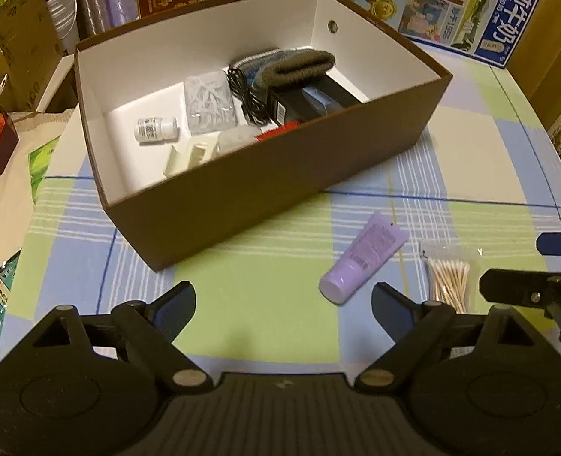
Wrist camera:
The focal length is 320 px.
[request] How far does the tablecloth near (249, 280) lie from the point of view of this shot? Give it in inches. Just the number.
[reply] 11.2
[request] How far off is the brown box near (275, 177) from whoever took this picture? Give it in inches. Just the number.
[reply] 9.9
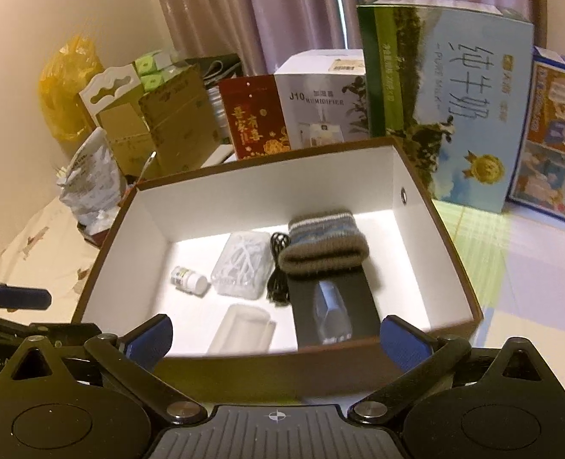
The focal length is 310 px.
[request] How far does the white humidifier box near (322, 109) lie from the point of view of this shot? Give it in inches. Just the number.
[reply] 16.6
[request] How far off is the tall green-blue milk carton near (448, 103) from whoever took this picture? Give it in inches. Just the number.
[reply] 12.6
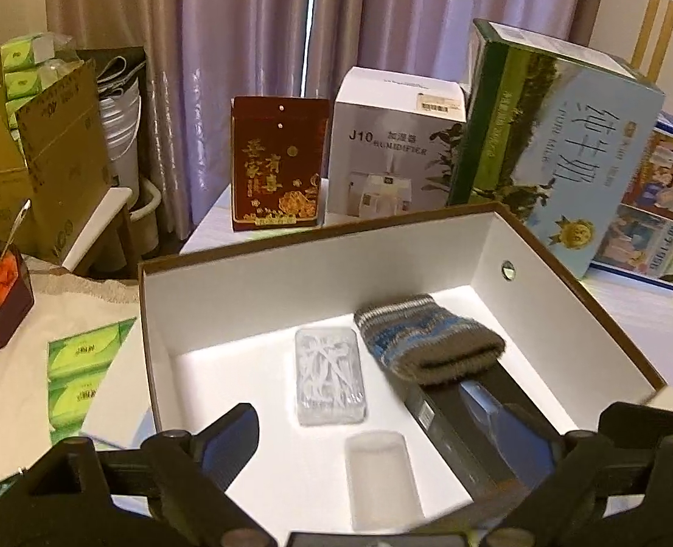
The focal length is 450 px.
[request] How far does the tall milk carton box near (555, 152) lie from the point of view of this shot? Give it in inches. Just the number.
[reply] 16.7
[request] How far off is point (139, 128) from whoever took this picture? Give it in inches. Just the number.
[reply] 53.4
